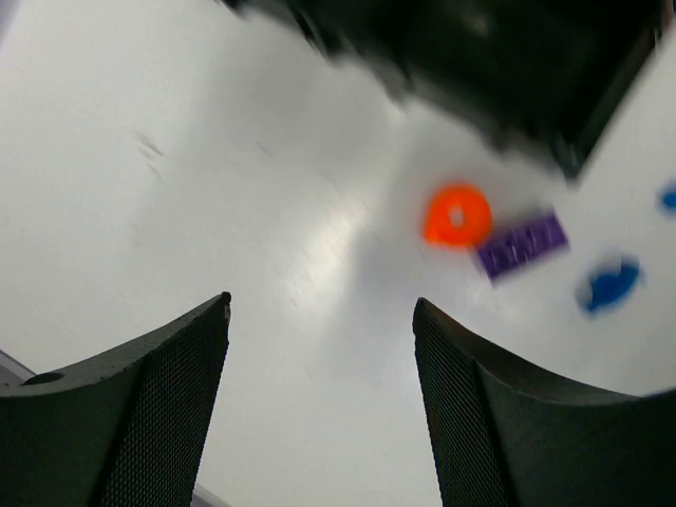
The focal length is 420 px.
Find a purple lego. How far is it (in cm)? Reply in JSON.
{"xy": [514, 247], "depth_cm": 30.2}
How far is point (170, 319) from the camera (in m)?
0.366
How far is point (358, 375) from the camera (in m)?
0.348
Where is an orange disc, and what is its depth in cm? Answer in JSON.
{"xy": [458, 216], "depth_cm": 30.9}
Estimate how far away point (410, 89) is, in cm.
31.1
